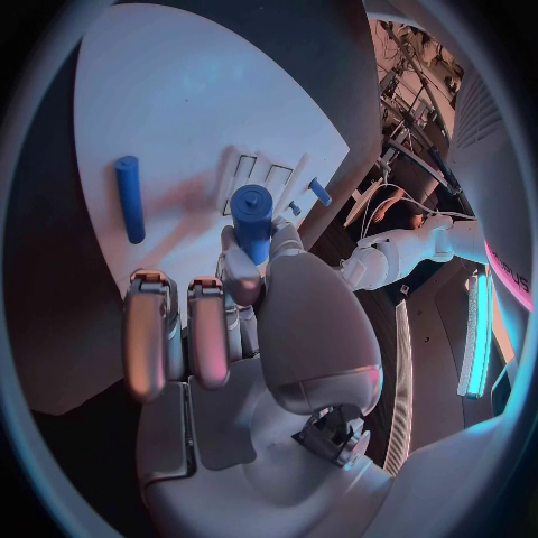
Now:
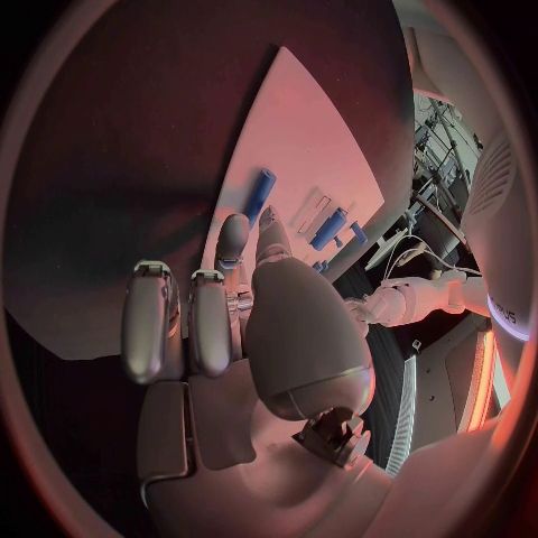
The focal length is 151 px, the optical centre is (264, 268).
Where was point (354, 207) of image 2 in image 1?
[306, 161]
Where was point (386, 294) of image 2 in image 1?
[364, 256]
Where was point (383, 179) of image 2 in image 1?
[343, 121]
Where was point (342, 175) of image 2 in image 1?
[271, 121]
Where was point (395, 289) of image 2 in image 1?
[374, 248]
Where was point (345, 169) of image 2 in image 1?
[274, 111]
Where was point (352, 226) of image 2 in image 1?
[311, 187]
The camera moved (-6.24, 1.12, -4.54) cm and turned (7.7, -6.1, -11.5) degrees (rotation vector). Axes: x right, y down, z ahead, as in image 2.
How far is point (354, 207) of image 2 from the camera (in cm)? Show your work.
Match in image 1: (306, 161)
Lens distortion: too large to triangulate
Depth by eye ~ 24.1 cm
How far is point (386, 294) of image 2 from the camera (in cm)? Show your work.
Match in image 1: (364, 256)
Lens distortion: too large to triangulate
Depth by eye ~ 34.0 cm
